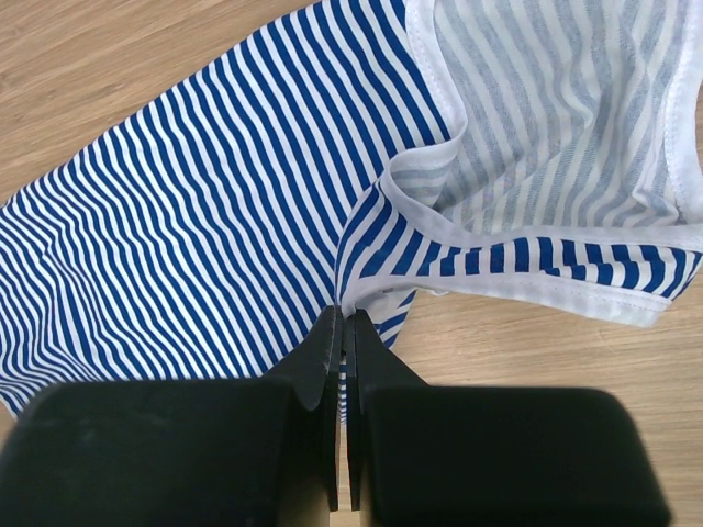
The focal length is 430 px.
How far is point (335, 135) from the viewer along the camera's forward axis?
233mm

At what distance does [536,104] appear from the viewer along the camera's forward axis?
203 millimetres

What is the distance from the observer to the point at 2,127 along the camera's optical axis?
30.2cm

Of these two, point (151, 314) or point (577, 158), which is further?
point (151, 314)

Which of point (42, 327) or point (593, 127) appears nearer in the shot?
point (593, 127)

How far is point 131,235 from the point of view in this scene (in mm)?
283

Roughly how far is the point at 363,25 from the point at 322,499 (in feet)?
0.712

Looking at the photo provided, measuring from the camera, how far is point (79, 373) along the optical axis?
0.324m

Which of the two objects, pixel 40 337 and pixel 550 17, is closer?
pixel 550 17

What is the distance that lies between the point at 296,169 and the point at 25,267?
231 millimetres

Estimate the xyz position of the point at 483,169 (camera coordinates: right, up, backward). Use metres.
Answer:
(0.066, 0.047, -0.216)

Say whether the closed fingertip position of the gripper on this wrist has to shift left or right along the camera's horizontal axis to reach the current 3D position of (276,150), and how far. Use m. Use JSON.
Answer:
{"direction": "left", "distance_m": 0.041}

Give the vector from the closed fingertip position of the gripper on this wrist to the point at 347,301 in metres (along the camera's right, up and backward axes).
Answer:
(0.001, 0.004, -0.006)

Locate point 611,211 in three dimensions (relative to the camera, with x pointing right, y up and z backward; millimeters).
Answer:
(121, 24, -200)

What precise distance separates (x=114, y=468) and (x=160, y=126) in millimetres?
271

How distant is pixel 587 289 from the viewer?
0.185m

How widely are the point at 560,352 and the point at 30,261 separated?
36.3 cm

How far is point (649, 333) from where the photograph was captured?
21.5 cm

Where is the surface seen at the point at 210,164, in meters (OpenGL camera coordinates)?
(-0.085, 0.059, -0.256)

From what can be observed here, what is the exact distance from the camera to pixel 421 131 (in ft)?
0.727

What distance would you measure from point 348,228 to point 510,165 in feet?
0.283

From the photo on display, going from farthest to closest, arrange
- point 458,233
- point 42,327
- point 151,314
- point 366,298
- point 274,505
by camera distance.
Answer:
point 42,327 > point 151,314 > point 458,233 > point 366,298 > point 274,505

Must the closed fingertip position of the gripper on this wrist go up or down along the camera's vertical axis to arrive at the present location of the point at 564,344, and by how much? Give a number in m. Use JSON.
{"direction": "down", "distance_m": 0.025}

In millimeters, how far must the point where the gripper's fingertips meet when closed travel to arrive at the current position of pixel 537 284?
97

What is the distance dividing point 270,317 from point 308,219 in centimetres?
7.0

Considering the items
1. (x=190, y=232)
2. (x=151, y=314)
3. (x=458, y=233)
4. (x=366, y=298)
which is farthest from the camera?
(x=151, y=314)

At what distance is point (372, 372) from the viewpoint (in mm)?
86
